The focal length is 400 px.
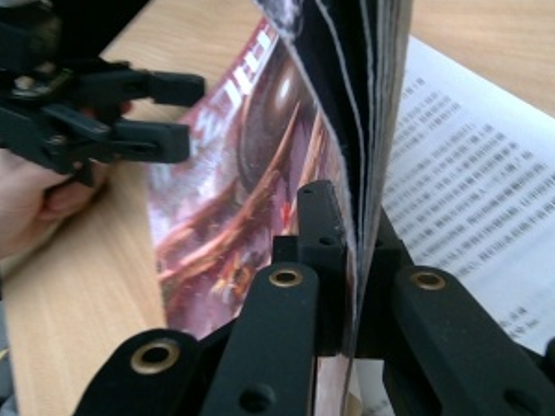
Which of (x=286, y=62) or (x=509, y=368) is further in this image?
(x=286, y=62)

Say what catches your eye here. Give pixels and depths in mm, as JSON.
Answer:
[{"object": "printed page", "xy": [500, 210], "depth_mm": 144}]

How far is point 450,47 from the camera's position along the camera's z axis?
7.72 inches

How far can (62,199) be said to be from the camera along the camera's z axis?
11.72 inches

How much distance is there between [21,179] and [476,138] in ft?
0.881

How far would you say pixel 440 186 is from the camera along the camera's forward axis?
162mm

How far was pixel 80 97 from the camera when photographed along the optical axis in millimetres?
266

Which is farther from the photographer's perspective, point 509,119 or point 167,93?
point 167,93

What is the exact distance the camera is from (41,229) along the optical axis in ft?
1.023

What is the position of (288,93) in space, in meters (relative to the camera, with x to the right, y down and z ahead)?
(0.007, -0.068, 0.238)

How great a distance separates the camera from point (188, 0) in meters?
0.421

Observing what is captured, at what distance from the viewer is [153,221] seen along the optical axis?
26.0cm

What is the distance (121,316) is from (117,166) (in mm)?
135

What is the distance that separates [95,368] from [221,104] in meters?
0.181

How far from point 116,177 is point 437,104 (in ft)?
0.784

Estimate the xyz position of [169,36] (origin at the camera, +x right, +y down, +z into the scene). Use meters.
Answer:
(-0.106, -0.170, 0.401)

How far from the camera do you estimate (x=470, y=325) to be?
0.060 meters

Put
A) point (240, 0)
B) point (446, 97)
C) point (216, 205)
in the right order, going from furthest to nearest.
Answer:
point (240, 0), point (216, 205), point (446, 97)
